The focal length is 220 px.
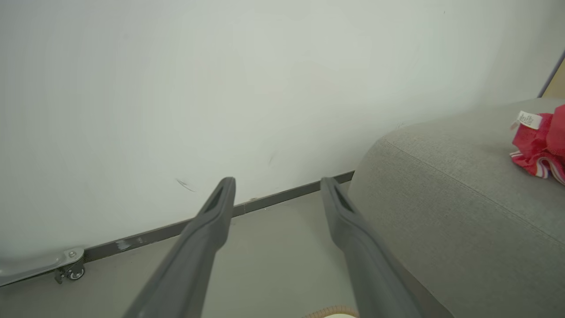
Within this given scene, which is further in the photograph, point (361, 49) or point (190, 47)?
point (361, 49)

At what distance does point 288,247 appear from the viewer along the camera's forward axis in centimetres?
67.6

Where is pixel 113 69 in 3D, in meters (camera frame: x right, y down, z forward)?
(-0.356, -0.210, 0.432)

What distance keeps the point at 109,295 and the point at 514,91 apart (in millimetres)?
2061

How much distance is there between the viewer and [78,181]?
1.656 ft

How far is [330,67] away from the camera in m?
0.634

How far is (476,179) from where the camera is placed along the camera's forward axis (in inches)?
14.37

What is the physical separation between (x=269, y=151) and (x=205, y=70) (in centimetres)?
29.6

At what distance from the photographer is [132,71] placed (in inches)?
17.64

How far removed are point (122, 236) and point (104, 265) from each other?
3.59 inches

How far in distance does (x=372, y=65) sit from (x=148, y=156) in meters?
0.722

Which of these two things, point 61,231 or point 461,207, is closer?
point 461,207

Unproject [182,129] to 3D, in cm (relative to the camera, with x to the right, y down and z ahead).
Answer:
(-26.0, -10.4, 55.2)

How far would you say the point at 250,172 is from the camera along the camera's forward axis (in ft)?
2.327

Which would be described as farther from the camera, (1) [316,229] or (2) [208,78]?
(1) [316,229]

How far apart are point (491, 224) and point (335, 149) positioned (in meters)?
0.531

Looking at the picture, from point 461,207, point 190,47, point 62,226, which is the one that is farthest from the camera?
point 62,226

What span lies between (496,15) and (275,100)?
3.161ft

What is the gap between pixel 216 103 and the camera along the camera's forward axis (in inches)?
21.82

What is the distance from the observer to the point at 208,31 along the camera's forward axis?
469 millimetres

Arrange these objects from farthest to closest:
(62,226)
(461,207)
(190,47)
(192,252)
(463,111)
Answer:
1. (463,111)
2. (62,226)
3. (190,47)
4. (461,207)
5. (192,252)

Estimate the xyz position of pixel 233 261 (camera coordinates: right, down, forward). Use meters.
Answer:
(-0.148, 0.272, 0.631)

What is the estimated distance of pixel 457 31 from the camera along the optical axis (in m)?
0.747
